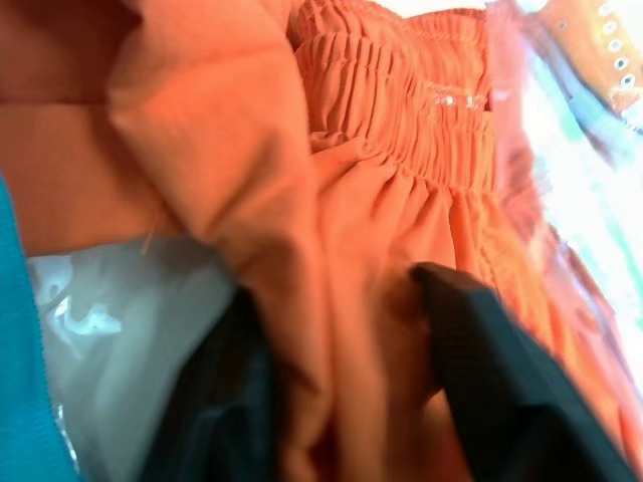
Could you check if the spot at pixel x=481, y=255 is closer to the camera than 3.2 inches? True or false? false
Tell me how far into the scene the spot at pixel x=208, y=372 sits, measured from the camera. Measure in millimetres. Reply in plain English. The depth of the spot at pixel x=208, y=372 is 60 millimetres.
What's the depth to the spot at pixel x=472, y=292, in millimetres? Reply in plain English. Along the camera's viewing axis, the spot at pixel x=472, y=292 is 73 millimetres out.
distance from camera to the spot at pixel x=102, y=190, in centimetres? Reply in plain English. The camera sees the spot at pixel x=102, y=190 at a depth of 7.0 centimetres.
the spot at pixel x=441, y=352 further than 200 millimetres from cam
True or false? false
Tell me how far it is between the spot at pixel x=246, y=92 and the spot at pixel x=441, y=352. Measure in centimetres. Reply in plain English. A straight line from the spot at pixel x=246, y=92 to the spot at pixel x=441, y=352 would be 6.2 centimetres long.
